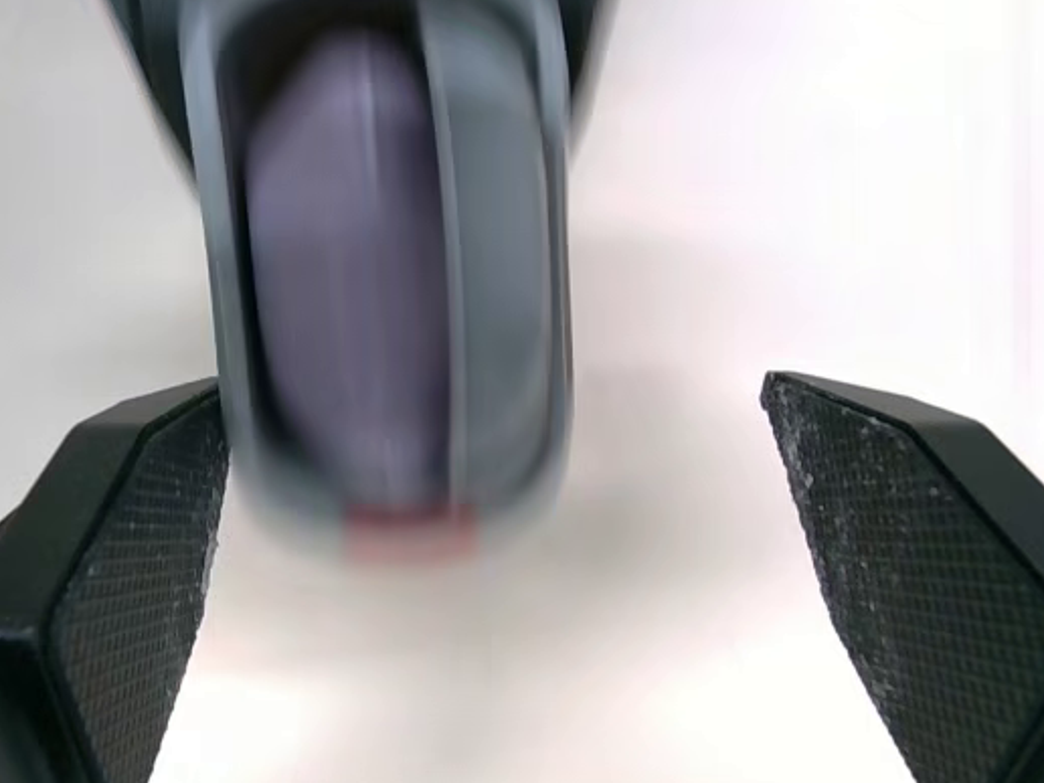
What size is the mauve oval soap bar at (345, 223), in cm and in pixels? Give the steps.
True size ≈ 4.7 cm
Edges: (331, 34), (367, 504)
Size in pixels = √((367 − 331)² + (504 − 34)²) = 471 px
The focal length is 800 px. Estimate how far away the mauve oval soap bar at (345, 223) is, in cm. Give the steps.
Depth = focal length × true size ÷ size in pixels = 800 × 4.7 ÷ 471 = 8.0 cm
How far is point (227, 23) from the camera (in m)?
0.081
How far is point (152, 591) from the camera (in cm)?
7.3
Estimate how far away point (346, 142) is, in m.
0.077
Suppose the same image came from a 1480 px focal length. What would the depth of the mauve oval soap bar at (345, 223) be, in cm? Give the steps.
Depth = focal length × true size ÷ size in pixels = 1480 × 4.7 ÷ 471 = 14.8 cm
